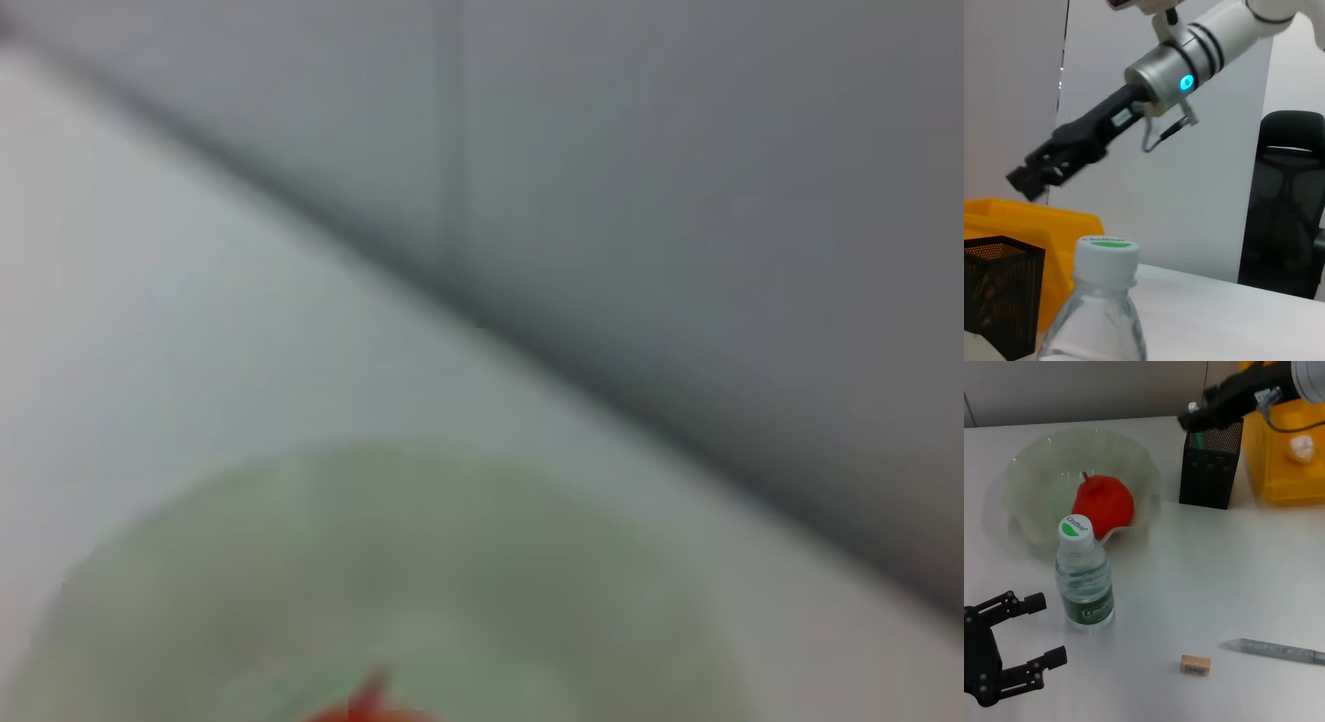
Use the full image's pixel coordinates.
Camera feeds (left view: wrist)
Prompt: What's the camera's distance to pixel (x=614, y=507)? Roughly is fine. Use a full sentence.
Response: Pixel (x=614, y=507) lies at roughly 0.49 metres from the camera.

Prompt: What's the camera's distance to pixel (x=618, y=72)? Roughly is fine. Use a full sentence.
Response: Pixel (x=618, y=72) lies at roughly 0.44 metres from the camera.

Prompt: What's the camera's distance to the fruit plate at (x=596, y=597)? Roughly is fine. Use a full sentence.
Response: The fruit plate at (x=596, y=597) lies at roughly 0.40 metres from the camera.

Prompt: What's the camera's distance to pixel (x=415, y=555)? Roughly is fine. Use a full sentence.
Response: Pixel (x=415, y=555) lies at roughly 0.43 metres from the camera.

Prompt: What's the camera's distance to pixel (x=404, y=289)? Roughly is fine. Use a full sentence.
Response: Pixel (x=404, y=289) lies at roughly 0.61 metres from the camera.

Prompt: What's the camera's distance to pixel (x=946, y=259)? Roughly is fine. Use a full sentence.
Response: Pixel (x=946, y=259) lies at roughly 0.39 metres from the camera.

